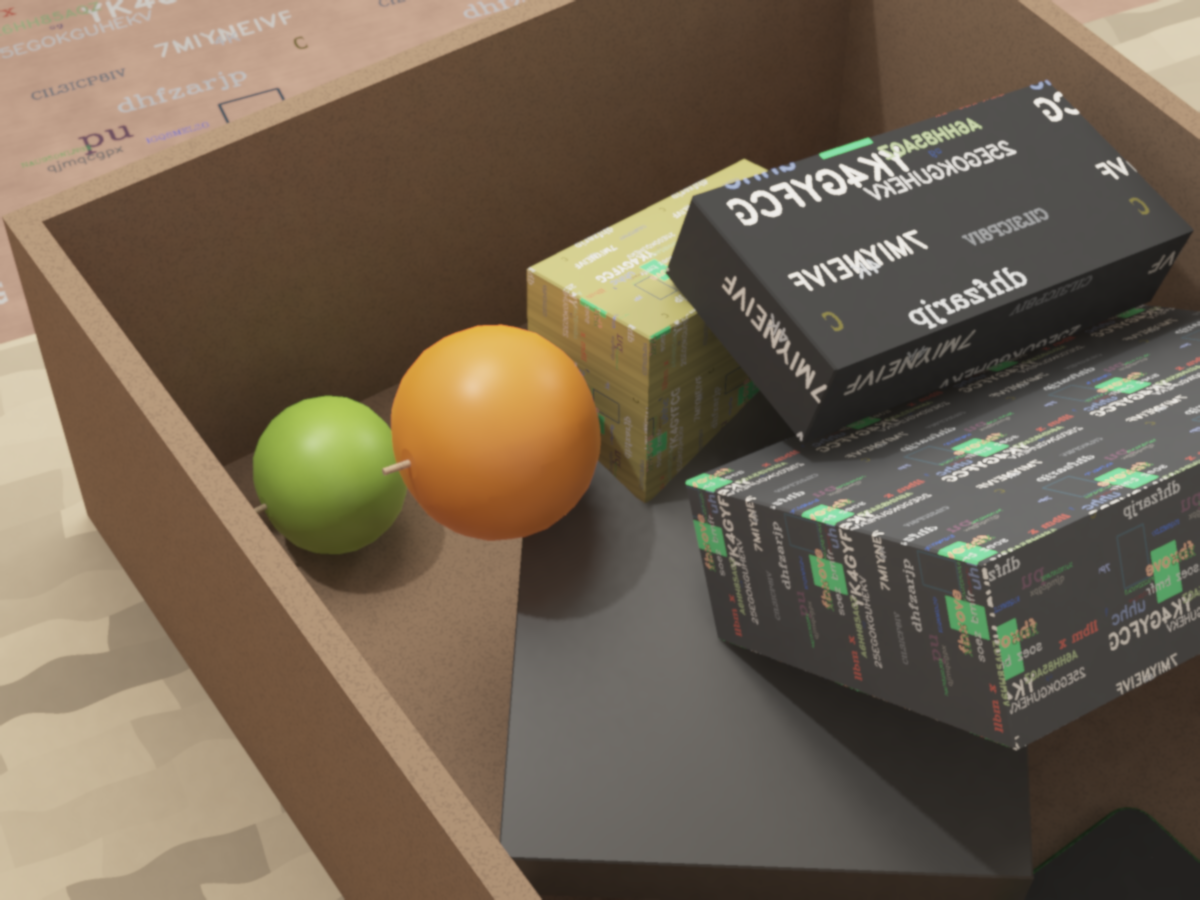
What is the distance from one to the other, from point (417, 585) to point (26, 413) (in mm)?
203

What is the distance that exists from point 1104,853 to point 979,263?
220 mm

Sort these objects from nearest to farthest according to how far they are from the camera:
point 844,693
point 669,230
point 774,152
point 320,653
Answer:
point 320,653 → point 844,693 → point 669,230 → point 774,152

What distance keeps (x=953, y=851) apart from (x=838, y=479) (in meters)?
0.134

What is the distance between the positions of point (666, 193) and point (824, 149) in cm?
9.4

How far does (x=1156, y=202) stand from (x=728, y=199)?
0.561 ft

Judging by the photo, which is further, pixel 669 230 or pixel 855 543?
pixel 669 230

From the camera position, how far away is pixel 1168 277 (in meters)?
0.869

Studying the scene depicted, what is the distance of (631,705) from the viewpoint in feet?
2.550

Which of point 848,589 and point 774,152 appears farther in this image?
point 774,152

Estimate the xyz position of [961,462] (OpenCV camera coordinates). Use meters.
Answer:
(0.121, 0.004, 0.728)

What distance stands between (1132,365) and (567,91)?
26.6cm

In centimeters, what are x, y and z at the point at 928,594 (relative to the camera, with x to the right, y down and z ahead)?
(10.0, 4.4, 66.7)

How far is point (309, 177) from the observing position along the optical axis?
0.854 m

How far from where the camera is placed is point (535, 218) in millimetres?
948

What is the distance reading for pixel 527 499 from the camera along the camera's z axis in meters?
0.761

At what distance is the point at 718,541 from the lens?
763 mm

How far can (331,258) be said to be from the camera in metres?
0.890

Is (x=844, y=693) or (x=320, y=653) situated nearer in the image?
(x=320, y=653)

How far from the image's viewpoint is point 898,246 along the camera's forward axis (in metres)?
0.769

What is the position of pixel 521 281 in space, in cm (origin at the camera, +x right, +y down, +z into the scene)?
(-3.5, -7.5, 96.9)

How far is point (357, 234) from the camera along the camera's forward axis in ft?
2.921

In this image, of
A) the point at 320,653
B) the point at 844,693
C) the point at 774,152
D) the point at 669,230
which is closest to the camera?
the point at 320,653
